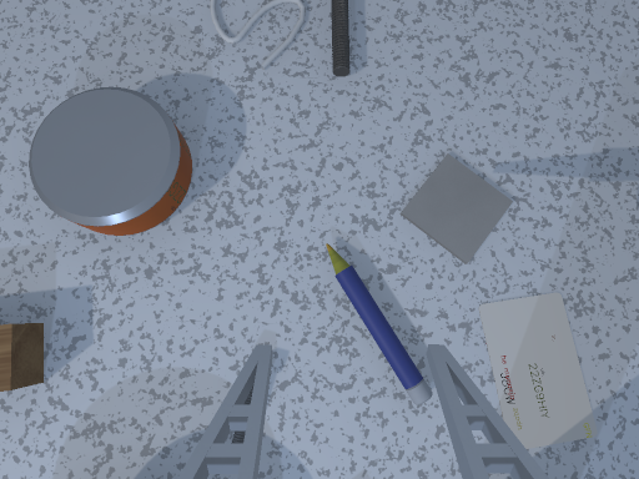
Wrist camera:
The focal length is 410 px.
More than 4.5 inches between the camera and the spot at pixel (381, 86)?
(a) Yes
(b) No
a
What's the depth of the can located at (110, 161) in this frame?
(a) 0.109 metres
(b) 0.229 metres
b
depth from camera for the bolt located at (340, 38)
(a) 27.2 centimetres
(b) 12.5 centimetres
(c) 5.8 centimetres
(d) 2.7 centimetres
a
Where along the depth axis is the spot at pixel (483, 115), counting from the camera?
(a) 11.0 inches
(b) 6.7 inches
a
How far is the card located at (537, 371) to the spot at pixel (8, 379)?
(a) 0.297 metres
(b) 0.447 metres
a
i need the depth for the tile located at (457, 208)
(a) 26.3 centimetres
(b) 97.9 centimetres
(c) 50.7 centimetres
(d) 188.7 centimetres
a
